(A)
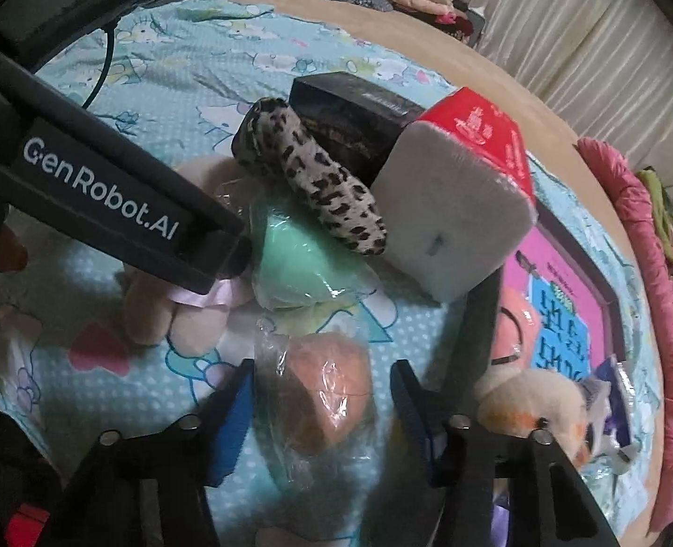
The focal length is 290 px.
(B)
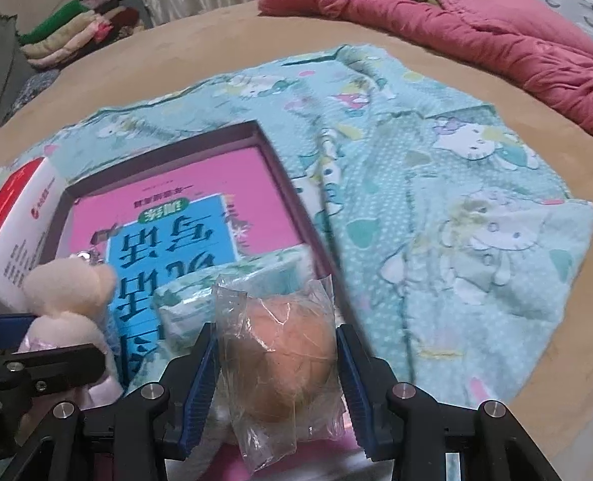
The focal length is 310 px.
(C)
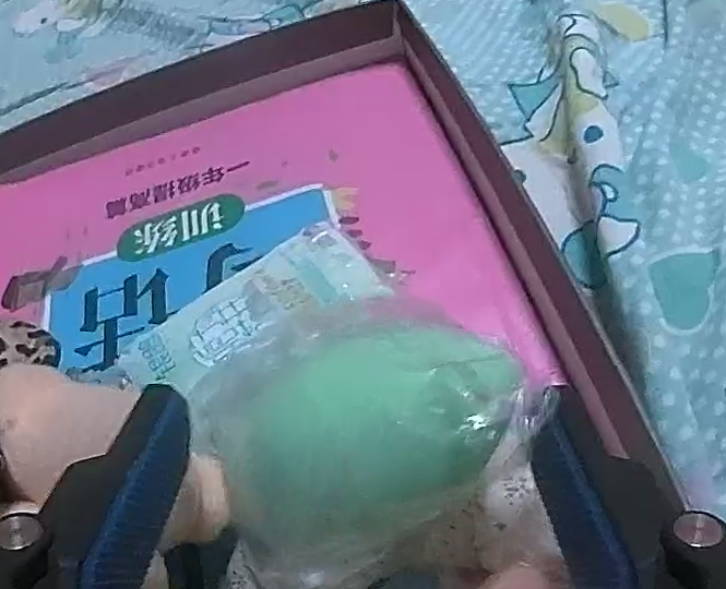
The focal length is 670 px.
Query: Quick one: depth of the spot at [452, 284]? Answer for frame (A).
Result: ~6.1 inches
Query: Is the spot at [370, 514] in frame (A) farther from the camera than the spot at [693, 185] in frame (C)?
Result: no
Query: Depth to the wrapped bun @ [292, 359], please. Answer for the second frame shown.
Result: ~3.5 inches
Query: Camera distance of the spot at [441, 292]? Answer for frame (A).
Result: ~6.4 inches
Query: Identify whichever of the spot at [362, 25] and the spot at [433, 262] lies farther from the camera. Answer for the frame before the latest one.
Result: the spot at [362, 25]
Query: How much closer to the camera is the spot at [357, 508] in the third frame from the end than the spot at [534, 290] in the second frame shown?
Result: 2.4 inches
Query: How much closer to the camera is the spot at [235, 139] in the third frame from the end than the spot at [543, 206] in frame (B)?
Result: 4.2 inches
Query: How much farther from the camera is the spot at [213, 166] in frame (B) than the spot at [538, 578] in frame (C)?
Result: 7.3 inches
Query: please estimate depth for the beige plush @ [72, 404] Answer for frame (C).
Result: ~5.0 inches
